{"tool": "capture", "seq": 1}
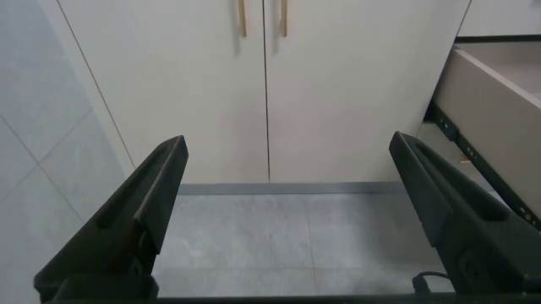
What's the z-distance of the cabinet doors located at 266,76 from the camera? 65.8 cm.
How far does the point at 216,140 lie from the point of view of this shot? 78.8 cm.
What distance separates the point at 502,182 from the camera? 50.1 cm.
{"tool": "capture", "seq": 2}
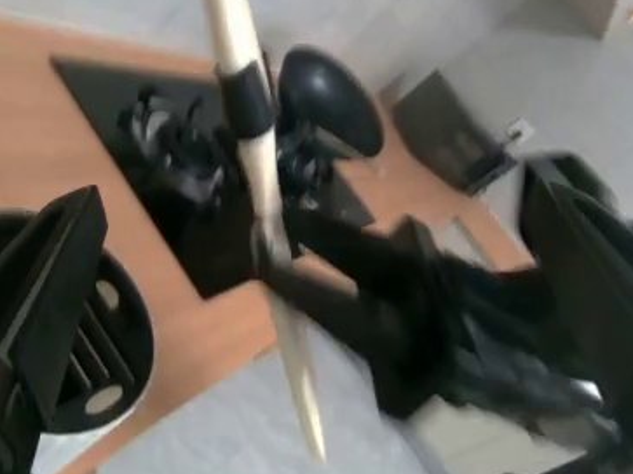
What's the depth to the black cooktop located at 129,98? 86.2 cm.
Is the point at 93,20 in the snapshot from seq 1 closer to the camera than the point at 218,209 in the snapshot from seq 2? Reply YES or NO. YES.
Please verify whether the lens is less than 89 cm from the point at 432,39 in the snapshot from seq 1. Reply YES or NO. YES.
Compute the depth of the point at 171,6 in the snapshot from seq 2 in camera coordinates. 94.3 cm.
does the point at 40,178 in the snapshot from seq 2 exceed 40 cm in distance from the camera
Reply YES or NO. YES.
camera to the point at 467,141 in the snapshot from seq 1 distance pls 58.9 cm.
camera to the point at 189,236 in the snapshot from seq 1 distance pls 88.5 cm.
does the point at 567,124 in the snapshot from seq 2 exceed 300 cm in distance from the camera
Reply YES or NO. NO.
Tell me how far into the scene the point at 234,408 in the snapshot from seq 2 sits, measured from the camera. 179.4 cm.
